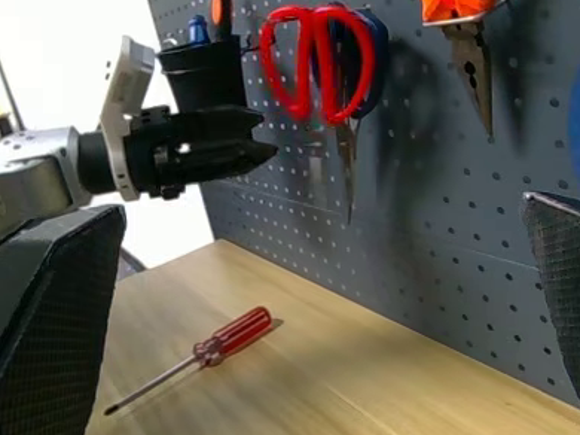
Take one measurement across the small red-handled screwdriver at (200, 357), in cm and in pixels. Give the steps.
Actual size ~ 17.8 cm
Edges: (108, 415), (270, 314)
Size in the image = sqrt((270 - 108)**2 + (415 - 314)**2) = 191 px
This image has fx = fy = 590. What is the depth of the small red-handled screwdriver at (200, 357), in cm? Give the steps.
Depth = focal length * actual size / size in the image = 590 * 17.8 / 191 = 55.0 cm
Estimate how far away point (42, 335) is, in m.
0.068
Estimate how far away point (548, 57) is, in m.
0.302
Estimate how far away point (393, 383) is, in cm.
45.2
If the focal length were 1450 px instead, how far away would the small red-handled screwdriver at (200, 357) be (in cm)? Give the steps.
Depth = focal length * actual size / size in the image = 1450 * 17.8 / 191 = 135.1 cm
